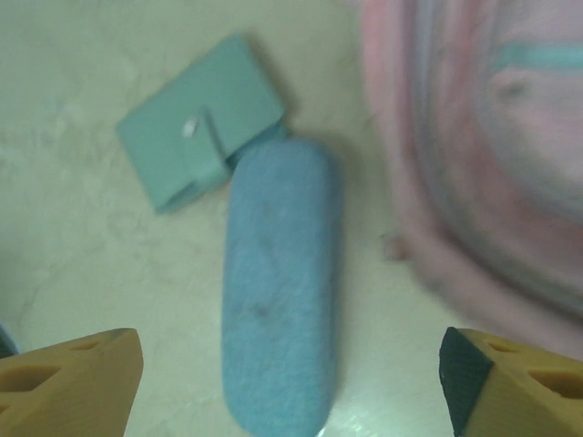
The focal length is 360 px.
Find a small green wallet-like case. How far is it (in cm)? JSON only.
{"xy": [200, 133], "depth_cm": 21.7}
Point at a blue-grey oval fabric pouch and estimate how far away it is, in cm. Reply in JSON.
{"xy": [282, 291], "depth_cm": 17.7}
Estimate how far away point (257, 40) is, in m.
0.235
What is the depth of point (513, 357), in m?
0.074
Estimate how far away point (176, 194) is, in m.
0.227
